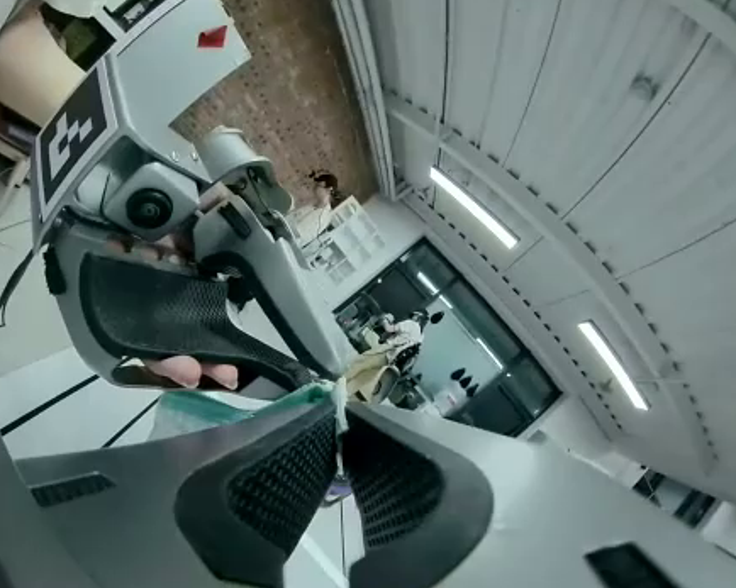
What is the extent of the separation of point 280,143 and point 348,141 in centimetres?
101.4

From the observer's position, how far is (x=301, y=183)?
10.080 feet

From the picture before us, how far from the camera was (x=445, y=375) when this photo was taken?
3981 mm

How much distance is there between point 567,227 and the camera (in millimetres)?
1943

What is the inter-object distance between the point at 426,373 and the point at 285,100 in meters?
4.112

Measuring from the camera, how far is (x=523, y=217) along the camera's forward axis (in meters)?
2.441

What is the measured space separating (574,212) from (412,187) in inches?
106.75

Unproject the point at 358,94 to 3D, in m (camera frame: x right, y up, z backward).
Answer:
(-0.065, 2.237, -2.404)

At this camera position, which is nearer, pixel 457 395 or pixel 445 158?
pixel 445 158

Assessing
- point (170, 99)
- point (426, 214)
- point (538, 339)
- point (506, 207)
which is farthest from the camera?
point (426, 214)

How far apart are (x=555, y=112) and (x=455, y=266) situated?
2.948 meters

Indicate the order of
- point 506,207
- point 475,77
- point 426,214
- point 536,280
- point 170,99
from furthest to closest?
point 426,214
point 536,280
point 506,207
point 475,77
point 170,99

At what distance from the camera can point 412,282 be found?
4330mm

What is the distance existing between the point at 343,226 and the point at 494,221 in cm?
222.1

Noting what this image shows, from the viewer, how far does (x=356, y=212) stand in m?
3.798

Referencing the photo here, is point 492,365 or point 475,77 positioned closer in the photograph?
point 475,77

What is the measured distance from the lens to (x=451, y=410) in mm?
3810

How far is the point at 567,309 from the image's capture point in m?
2.749

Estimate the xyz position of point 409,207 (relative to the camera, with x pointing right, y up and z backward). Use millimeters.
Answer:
(733, 1485, -4277)

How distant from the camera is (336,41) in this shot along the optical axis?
179.3 centimetres

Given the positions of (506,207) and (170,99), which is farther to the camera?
(506,207)

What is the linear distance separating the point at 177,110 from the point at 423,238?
3.855 meters

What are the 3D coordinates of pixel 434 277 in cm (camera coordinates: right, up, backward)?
(113.6, 27.8, -429.7)
